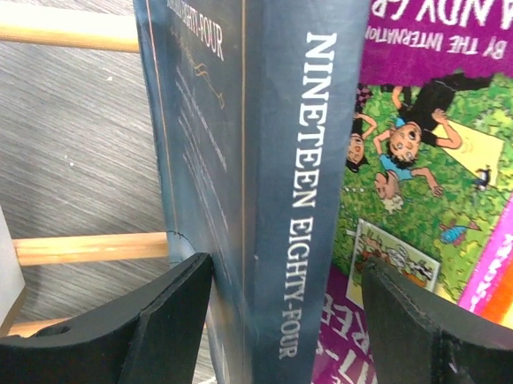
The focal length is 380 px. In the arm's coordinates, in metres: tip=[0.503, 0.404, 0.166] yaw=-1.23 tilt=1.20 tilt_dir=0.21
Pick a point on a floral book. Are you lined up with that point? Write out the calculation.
Floral book: at (472, 112)
Spot straight below the gripper: (229, 297)
Error right in the image ~ 0.024 m
Error up in the image ~ 0.024 m
Image right, in the arm's axes = (cos(yaw), sin(yaw)) = (cos(-1.23), sin(-1.23)) = (0.334, -0.942)
Image up, in the arm's axes = (-sin(yaw), cos(yaw)) = (0.942, 0.334)
Move = error right * image right + error up * image up = 0.024 * (0.334, -0.942) + 0.024 * (0.942, 0.334) = (0.031, -0.015) m
Target = tip + move = (0.503, 0.404) + (0.031, -0.015) = (0.534, 0.389) m
Distance to move = sqrt(0.031**2 + (-0.015)**2) = 0.034 m
Lined up (within 0.02 m)? 0.034 >= 0.02, so no
